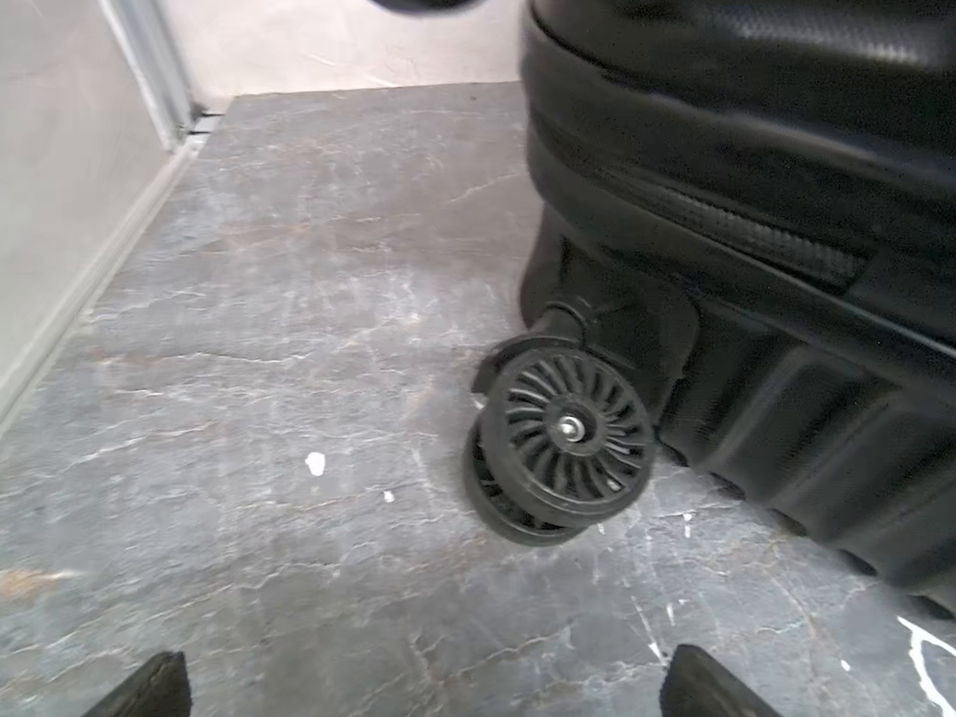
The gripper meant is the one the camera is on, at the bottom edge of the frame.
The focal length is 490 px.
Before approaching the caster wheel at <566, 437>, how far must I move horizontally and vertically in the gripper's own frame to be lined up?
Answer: 40 mm right, 20 mm up
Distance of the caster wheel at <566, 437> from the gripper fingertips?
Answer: 74 mm
